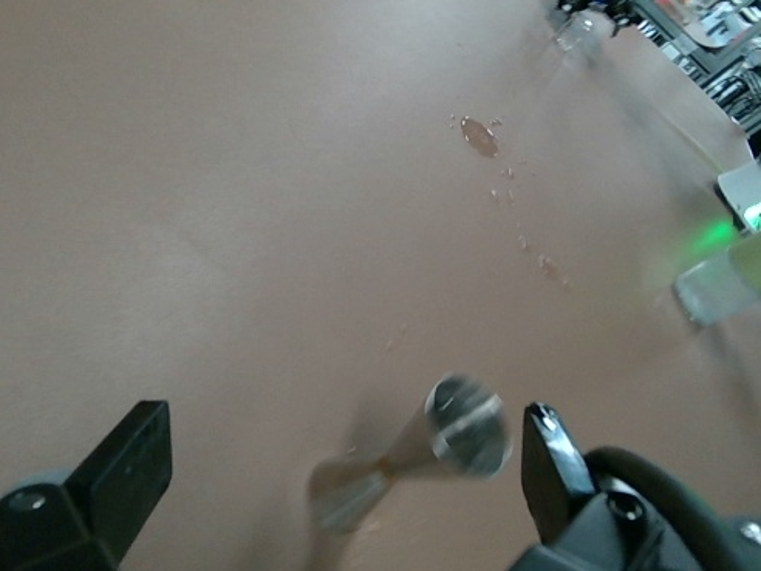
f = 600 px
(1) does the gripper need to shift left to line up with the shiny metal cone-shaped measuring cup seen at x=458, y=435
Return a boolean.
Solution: false
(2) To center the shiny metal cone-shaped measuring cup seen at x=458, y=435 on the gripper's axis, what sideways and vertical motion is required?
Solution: 4.6 centimeters right, 6.1 centimeters down.
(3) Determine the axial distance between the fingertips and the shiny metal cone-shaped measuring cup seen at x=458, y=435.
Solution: Approx. 12.7 centimeters.
